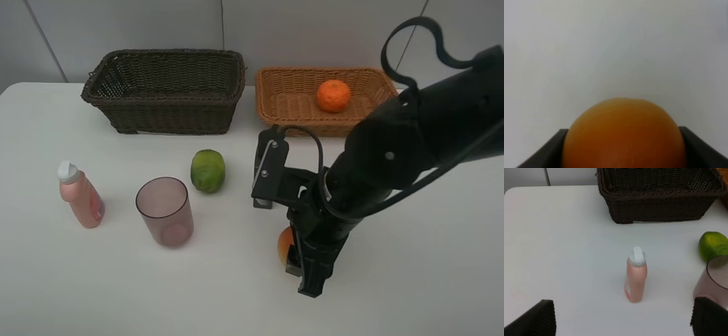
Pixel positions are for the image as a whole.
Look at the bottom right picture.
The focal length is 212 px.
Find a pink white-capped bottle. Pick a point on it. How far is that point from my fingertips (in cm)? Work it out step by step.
Where the fingertips would meet: at (623, 305), depth ≈ 12.4 cm
Pink white-capped bottle: at (636, 280), depth ≈ 34.5 cm
Forward = object depth - fingertip depth = 34.5 - 12.4 = 22.1 cm
Right of the fingertips ≈ 2.7 cm
Down from the fingertips ≈ 1.3 cm
Distance = √(forward² + right² + down²) = √(22.1² + 2.7² + 1.3²) = 22.3 cm
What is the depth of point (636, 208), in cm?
48.7
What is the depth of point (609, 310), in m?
0.392
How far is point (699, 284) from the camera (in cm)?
37.7
